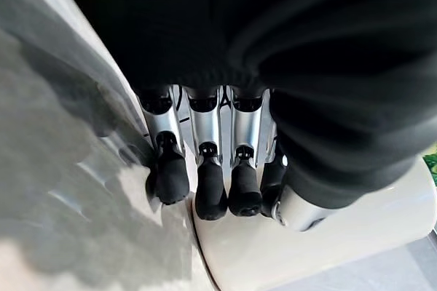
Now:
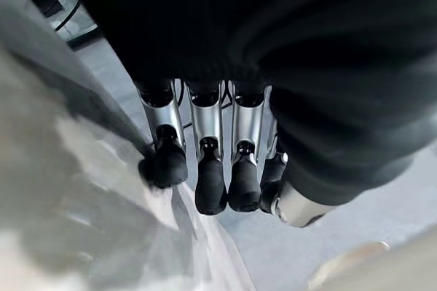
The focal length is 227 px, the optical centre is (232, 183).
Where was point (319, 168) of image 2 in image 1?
on the gripper
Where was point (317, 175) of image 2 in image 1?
on the gripper
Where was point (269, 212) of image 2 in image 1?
on the gripper
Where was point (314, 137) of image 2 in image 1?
on the gripper
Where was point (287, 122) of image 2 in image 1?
on the gripper
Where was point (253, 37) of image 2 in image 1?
on the gripper
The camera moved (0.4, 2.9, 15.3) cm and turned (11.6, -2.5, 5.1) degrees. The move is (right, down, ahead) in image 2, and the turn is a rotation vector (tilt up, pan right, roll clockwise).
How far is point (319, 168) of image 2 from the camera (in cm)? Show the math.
In image 1: it moves with the camera, so can't triangulate
Depth ≈ 7.3 cm
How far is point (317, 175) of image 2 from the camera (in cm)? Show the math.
In image 1: it moves with the camera, so can't triangulate
Depth ≈ 7.5 cm
